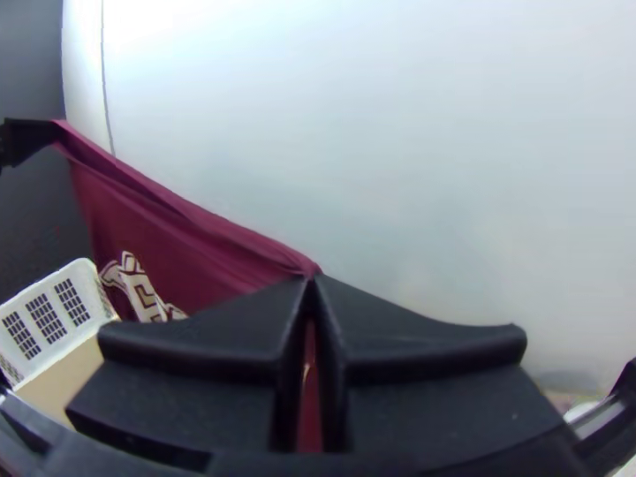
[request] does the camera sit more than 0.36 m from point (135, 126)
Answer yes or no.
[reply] yes
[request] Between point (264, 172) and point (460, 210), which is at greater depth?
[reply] point (264, 172)
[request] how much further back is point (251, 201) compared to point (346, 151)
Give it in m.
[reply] 0.142 m
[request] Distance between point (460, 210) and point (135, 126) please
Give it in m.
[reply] 0.816 m
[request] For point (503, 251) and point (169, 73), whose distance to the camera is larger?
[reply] point (169, 73)
